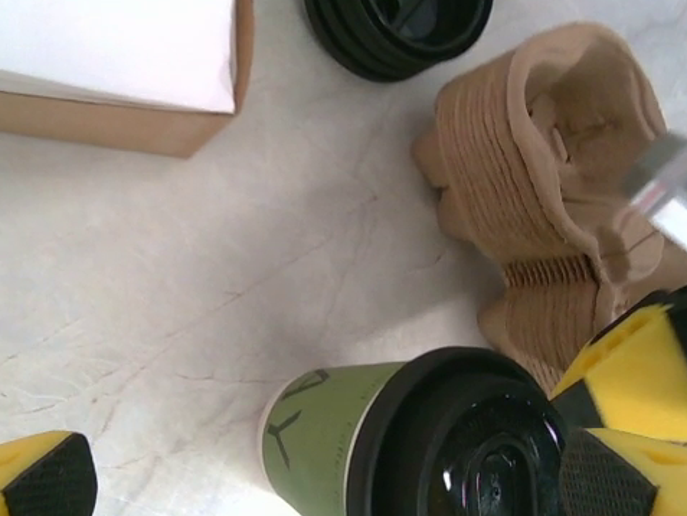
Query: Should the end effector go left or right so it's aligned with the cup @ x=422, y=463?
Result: Easy: right.
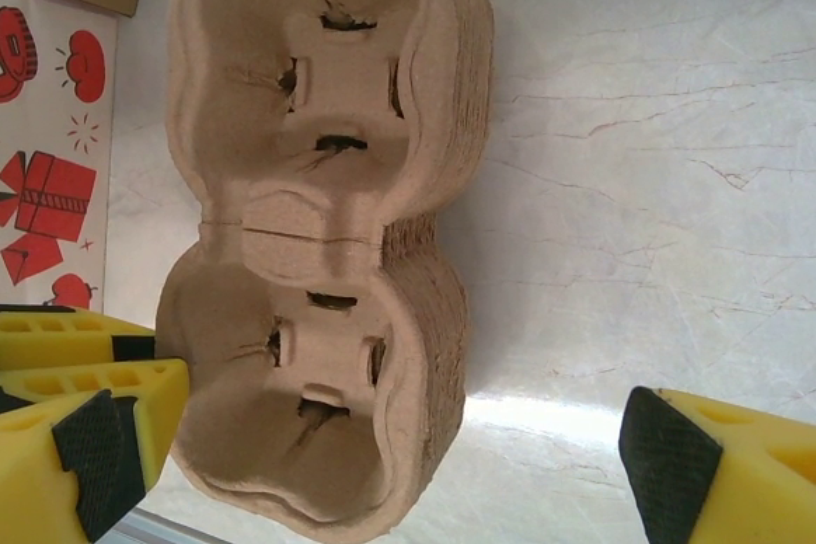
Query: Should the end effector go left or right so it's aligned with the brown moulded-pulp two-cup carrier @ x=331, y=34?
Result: Easy: left.
